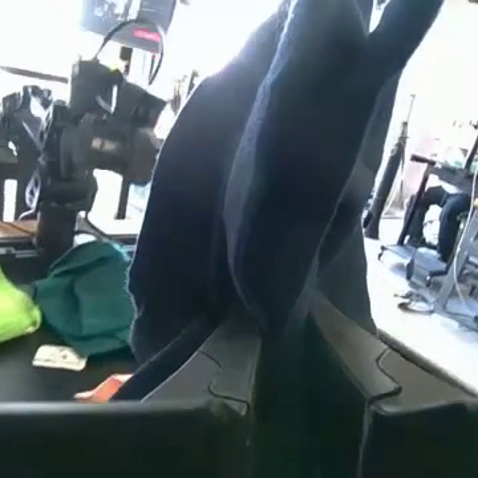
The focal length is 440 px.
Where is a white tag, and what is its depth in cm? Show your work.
Location: (53, 357)
Edge pixels: (34, 354), (85, 360)
Span in pixels = sqrt((85 - 34)^2 + (360 - 354)^2) = 51 px
Real span ≈ 5.1 cm
Depth = focal length * real span / span in pixels = 440 * 5.1 / 51 = 44.0 cm
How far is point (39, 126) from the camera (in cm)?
59.7
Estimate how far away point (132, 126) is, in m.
0.490
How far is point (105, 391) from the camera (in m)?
0.393
